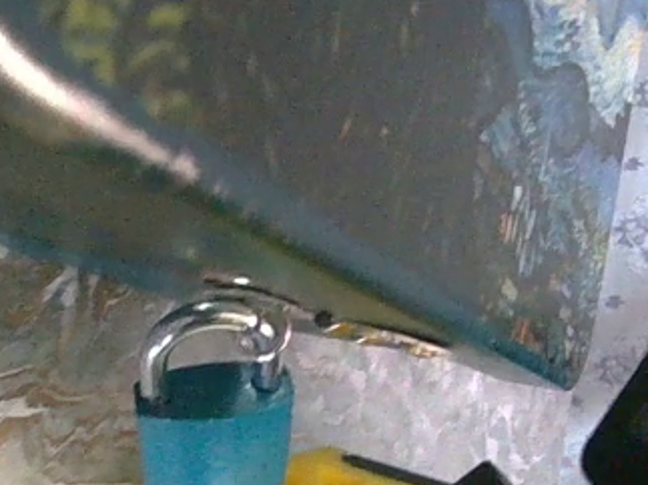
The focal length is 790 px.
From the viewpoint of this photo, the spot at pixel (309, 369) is 22.4 cm away.
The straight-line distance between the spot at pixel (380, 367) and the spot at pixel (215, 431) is 15.6 cm.
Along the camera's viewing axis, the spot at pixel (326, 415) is 23.5 cm out.
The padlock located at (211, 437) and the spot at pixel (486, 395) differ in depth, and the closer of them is the padlock located at (211, 437).
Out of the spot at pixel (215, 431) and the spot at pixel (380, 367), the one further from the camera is the spot at pixel (380, 367).
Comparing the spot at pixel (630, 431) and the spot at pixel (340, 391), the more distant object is the spot at pixel (340, 391).
